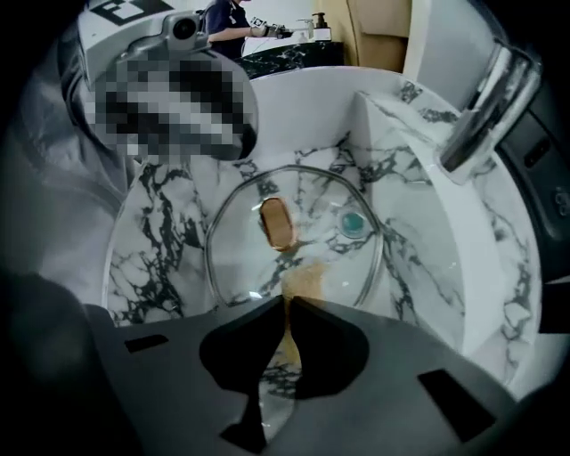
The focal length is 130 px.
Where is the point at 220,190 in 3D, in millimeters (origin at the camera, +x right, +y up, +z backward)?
(-158, 96, -286)

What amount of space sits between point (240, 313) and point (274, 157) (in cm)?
31.9

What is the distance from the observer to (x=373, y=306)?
16.3cm

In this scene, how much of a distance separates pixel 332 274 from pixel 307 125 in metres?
0.286

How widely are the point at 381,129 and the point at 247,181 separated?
260 mm

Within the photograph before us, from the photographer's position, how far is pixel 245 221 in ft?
0.806

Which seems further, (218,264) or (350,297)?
(218,264)

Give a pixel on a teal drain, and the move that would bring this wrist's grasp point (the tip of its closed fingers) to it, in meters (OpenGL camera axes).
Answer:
(353, 222), offset (0.117, 0.068, -0.106)

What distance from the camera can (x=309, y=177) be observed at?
0.844 ft

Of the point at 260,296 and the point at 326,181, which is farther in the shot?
the point at 326,181

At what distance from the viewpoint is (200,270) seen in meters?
0.211

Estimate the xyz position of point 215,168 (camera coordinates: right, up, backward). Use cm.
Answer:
(-17.2, 14.8, -27.6)

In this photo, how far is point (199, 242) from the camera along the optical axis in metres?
0.220

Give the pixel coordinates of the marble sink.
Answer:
(160, 257)

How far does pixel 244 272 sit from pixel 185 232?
119 millimetres

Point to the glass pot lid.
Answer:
(239, 254)

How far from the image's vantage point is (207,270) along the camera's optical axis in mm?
216

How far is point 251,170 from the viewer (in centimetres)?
29.1

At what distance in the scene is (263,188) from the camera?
0.266 m

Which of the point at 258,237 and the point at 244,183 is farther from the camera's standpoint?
the point at 244,183
